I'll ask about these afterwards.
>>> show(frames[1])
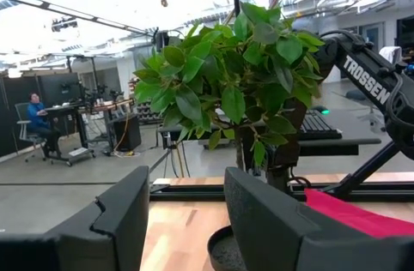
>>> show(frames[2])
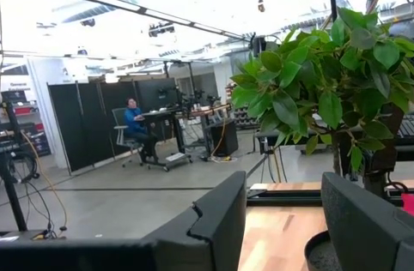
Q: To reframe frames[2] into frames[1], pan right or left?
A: Right
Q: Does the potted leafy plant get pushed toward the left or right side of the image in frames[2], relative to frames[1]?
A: Right
